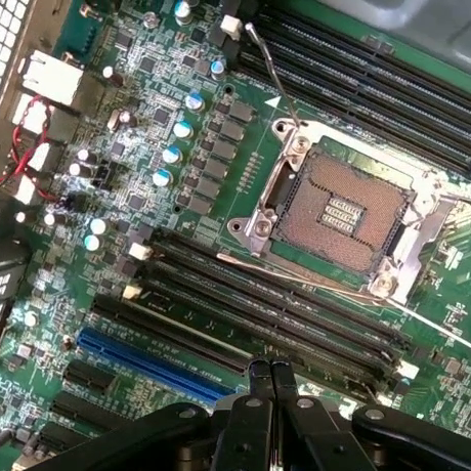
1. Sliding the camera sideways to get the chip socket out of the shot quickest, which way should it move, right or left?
Left
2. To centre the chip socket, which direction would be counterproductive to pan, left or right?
Left
